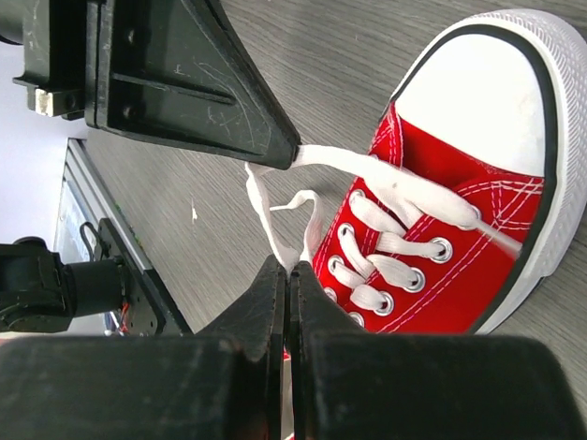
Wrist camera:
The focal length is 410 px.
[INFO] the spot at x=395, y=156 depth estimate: 0.166 m.
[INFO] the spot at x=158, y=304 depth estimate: 0.431 m.
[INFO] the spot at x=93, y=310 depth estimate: 0.454 m.
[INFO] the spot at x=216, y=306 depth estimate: 0.357 m.
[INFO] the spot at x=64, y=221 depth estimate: 0.689 m.
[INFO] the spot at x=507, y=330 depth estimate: 0.180 m.
